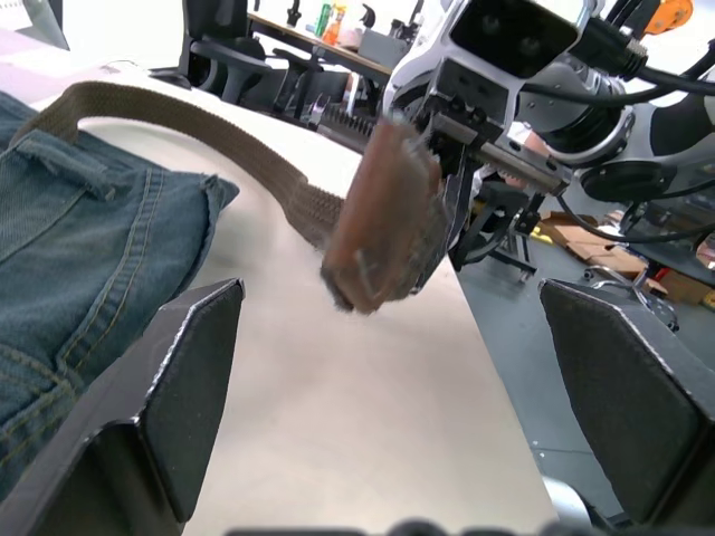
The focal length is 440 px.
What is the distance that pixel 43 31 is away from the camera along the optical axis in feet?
2.946

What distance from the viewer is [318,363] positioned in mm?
231

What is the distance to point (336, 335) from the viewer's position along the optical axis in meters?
0.255

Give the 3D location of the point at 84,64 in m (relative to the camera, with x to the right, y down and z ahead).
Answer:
(-0.328, -0.246, 0.525)

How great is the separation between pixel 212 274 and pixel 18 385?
4.97 inches

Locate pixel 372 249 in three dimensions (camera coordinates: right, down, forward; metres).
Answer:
(0.004, -0.005, 0.123)

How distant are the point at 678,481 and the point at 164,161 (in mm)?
385

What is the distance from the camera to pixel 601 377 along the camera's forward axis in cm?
7.7

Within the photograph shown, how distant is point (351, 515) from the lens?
16.6 centimetres

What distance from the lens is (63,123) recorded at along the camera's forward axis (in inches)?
12.27

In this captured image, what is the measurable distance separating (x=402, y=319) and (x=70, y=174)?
8.79 inches

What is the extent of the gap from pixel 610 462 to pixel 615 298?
1.14 inches

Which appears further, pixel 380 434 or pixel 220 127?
pixel 220 127

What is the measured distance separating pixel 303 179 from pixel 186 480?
0.285m

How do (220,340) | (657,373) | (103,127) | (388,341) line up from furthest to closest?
(103,127)
(388,341)
(220,340)
(657,373)

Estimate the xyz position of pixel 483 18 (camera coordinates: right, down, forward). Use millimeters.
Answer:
(49, -98, 170)

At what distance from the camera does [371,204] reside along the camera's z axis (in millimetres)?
118

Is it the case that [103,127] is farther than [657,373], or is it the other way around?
[103,127]

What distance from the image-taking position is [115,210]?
25.9 cm

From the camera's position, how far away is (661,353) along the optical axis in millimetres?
66

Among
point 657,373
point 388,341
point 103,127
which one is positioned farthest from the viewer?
point 103,127

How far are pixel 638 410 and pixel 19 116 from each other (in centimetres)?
43.1
